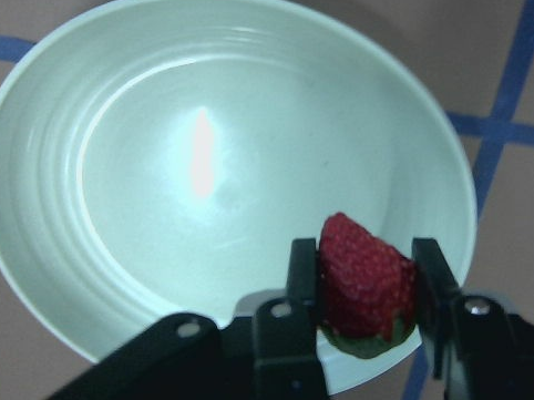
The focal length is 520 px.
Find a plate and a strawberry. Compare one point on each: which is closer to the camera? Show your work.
Plate: at (185, 131), depth ≈ 22.1 cm
Strawberry: at (368, 280), depth ≈ 13.5 cm
Compare the depths: 13.5 < 22.1
Answer: strawberry
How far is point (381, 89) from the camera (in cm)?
19.9
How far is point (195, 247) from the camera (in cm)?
24.5
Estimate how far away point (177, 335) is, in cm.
10.3
